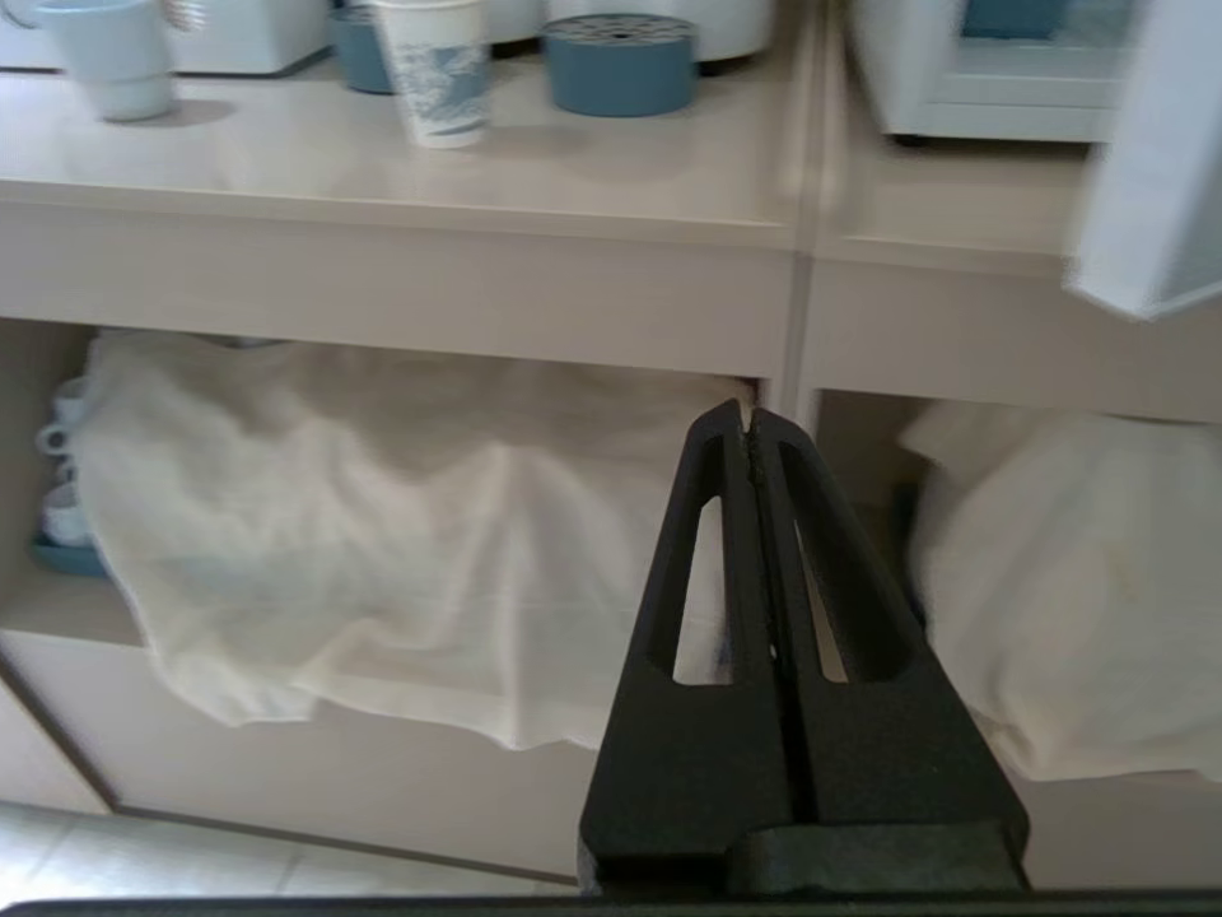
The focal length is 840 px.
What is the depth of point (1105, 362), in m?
0.50
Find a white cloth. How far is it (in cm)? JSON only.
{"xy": [376, 511], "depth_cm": 79.5}
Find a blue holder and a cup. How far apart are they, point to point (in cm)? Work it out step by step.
Blue holder: at (619, 55), depth: about 60.9 cm
Cup: at (427, 55), depth: about 52.8 cm
Offset in the image plane: about 12.2 cm
Depth offset = 60.9 - 52.8 = 8.1 cm
Distance = sqrt(offset in the image plane^2 + depth offset^2) = sqrt(12.2^2 + 8.1^2) = 14.6 cm
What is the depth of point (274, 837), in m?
1.10
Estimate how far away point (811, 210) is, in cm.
46.0
